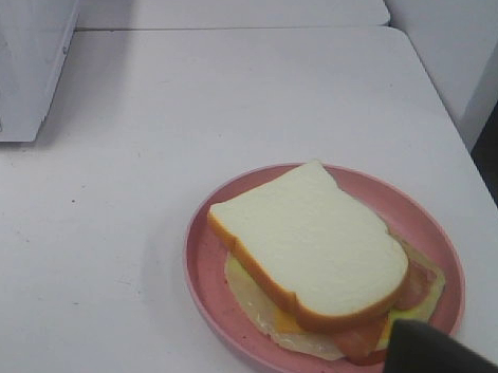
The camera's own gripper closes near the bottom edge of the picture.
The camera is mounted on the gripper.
Prompt: How far to the side of the end effector does the round pink plate at 208,291 lie in inches? Leave out the unit. Positive means right.
Response: 1.1

Prompt: Is the gripper more to the left than the sandwich at 308,248 is? (Y/N)
Response: Y

Prompt: Give the along-axis distance from the fingertip plane to the round pink plate at 208,291. Answer in inches. Leave out the unit.
Response: 10.5

Prompt: Camera distance of the sandwich at 308,248 in inches? Leave out the unit.
Response: 14.9

